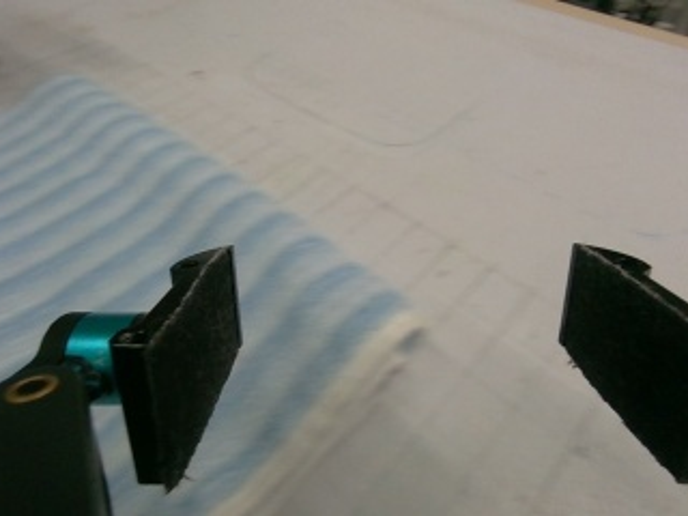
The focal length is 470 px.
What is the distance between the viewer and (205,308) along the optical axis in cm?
9.1

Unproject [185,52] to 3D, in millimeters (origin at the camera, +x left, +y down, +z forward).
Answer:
(111, -145, 330)

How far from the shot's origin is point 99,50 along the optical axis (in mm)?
336

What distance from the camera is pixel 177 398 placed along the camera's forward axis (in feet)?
0.251

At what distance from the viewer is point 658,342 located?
0.073m

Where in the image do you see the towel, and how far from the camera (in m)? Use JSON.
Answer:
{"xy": [59, 203], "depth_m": 0.228}

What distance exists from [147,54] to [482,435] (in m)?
0.326

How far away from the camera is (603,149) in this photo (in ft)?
0.812

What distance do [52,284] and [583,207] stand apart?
23.8 cm

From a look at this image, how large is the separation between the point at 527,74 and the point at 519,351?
0.209 m

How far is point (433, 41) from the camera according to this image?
0.334 meters

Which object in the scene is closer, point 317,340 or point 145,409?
point 145,409

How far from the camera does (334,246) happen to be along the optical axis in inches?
7.93

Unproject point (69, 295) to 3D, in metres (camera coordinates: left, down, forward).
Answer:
(0.111, 0.015, 0.191)

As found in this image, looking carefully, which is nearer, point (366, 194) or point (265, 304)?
point (265, 304)

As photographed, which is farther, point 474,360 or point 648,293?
point 474,360

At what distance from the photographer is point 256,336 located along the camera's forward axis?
17.5 centimetres

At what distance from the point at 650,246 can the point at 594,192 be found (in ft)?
0.124
